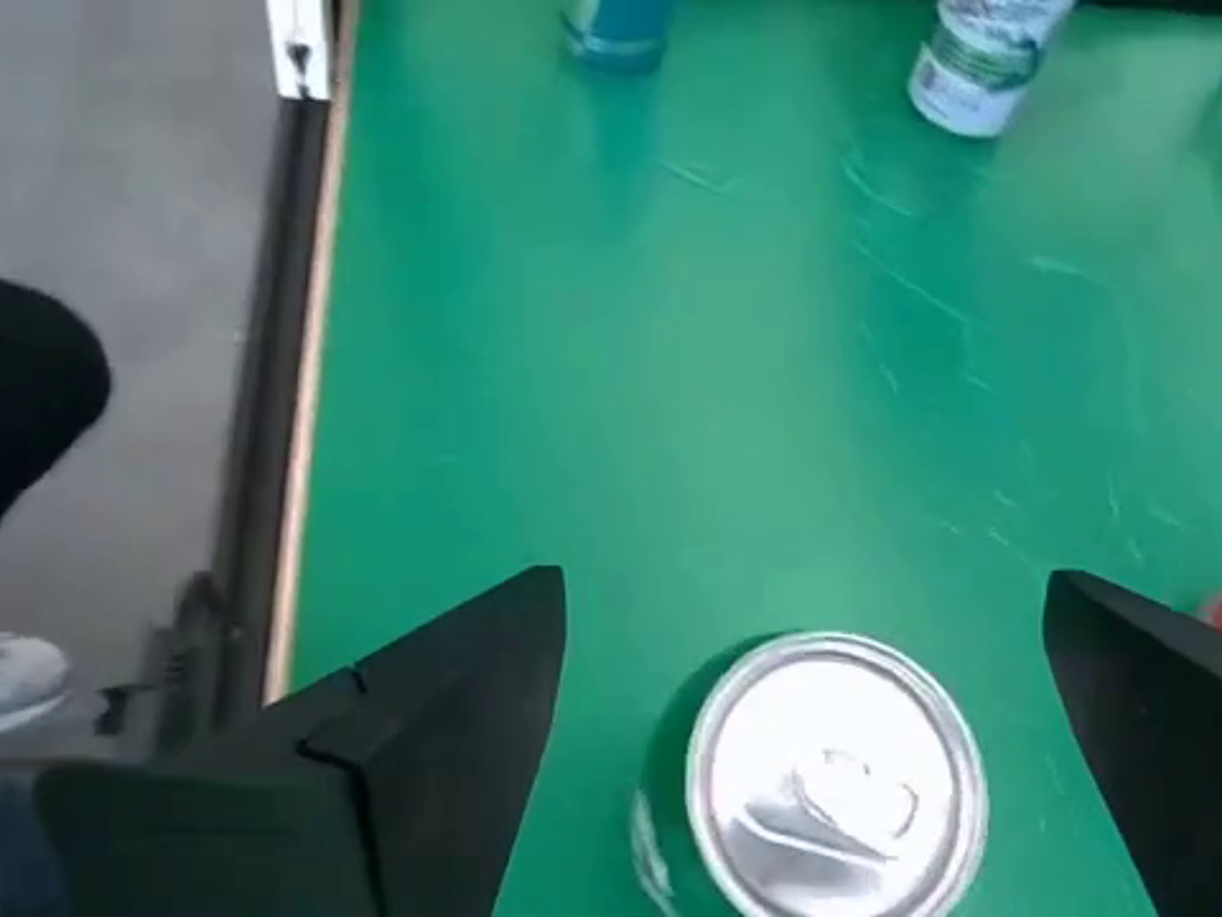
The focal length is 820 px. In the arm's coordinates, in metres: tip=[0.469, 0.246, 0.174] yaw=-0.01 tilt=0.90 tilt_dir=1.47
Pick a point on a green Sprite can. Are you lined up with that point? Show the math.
Green Sprite can: at (810, 803)
Going straight down, the gripper lands at: (748, 715)
Gap right in the image ≈ 0.012 m
Gap up in the image ≈ -0.016 m
Image right, in the arm's axes = (cos(yaw), sin(yaw)) = (cos(-0.01), sin(-0.01)) = (1.000, -0.010)
Image up, in the arm's axes = (-sin(yaw), cos(yaw)) = (0.010, 1.000)
Move = gap right × image right + gap up × image up = 0.012 × (1.000, -0.010) + (-0.016) × (0.010, 1.000) = (0.012, -0.016) m
New position = tip + move = (0.469, 0.246) + (0.012, -0.016) = (0.481, 0.230) m
Length of the move = √(0.012² + (-0.016)²) = 0.02000 m
Lined up (within 0.02 m)? 0.02000 ≥ 0.02, so no
